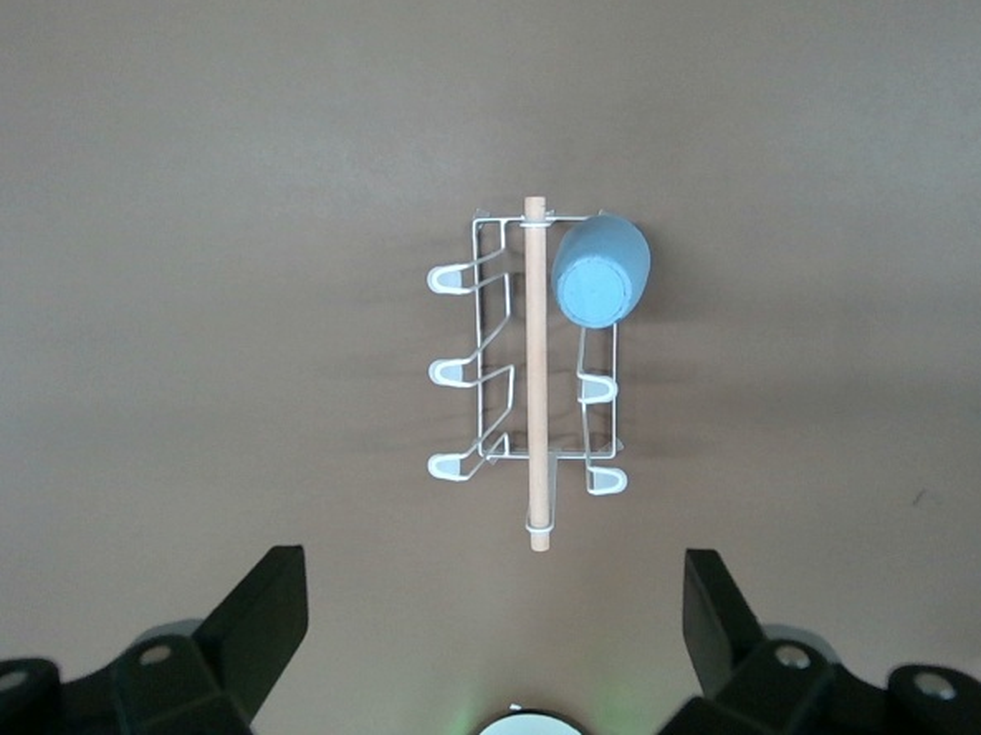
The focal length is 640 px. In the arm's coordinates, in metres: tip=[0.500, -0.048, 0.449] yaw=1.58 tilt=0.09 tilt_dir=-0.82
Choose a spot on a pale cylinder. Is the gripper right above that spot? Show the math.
Pale cylinder: pixel (535, 204)
Spot straight below the gripper: (548, 373)
Gap right in the image ~ -0.007 m
Gap up in the image ~ 0.114 m
Image right, in the arm's axes = (cos(yaw), sin(yaw)) = (cos(1.58), sin(1.58)) = (-0.009, 1.000)
Image up, in the arm's axes = (-sin(yaw), cos(yaw)) = (-1.000, -0.009)
Move = gap right * image right + gap up * image up = -0.007 * (-0.009, 1.000) + 0.114 * (-1.000, -0.009) = (-0.114, -0.008) m
New position = tip + move = (0.500, -0.048) + (-0.114, -0.008) = (0.386, -0.056) m
Length of the move = sqrt((-0.114)**2 + (-0.008)**2) = 0.114 m
Lined up (within 0.02 m)? 0.114 >= 0.02, so no
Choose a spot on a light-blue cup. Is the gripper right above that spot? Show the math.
Light-blue cup: pixel (601, 270)
Spot straight below the gripper: (548, 373)
Gap right in the image ~ 0.037 m
Gap up in the image ~ 0.070 m
Image right, in the arm's axes = (cos(yaw), sin(yaw)) = (cos(1.58), sin(1.58)) = (-0.009, 1.000)
Image up, in the arm's axes = (-sin(yaw), cos(yaw)) = (-1.000, -0.009)
Move = gap right * image right + gap up * image up = 0.037 * (-0.009, 1.000) + 0.070 * (-1.000, -0.009) = (-0.070, 0.036) m
New position = tip + move = (0.500, -0.048) + (-0.070, 0.036) = (0.430, -0.012) m
Length of the move = sqrt((-0.070)**2 + 0.036**2) = 0.079 m
Lined up (within 0.02 m)? 0.079 >= 0.02, so no
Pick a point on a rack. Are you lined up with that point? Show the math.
Rack: pixel (490, 374)
Spot straight below the gripper: (548, 373)
Gap right in the image ~ -0.062 m
Gap up in the image ~ -0.031 m
Image right, in the arm's axes = (cos(yaw), sin(yaw)) = (cos(1.58), sin(1.58)) = (-0.009, 1.000)
Image up, in the arm's axes = (-sin(yaw), cos(yaw)) = (-1.000, -0.009)
Move = gap right * image right + gap up * image up = -0.062 * (-0.009, 1.000) + (-0.031) * (-1.000, -0.009) = (0.032, -0.062) m
New position = tip + move = (0.500, -0.048) + (0.032, -0.062) = (0.532, -0.110) m
Length of the move = sqrt(0.032**2 + (-0.062)**2) = 0.070 m
Lined up (within 0.02 m)? 0.070 >= 0.02, so no
